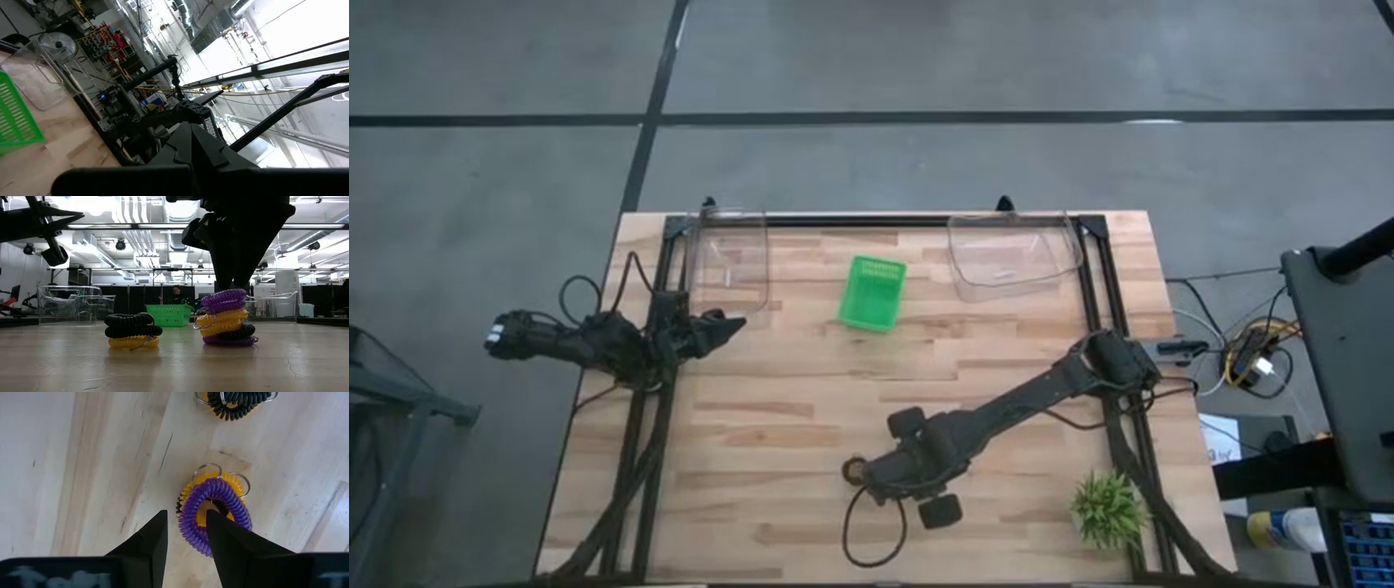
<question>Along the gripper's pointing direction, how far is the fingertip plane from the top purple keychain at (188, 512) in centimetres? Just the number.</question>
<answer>1.1</answer>
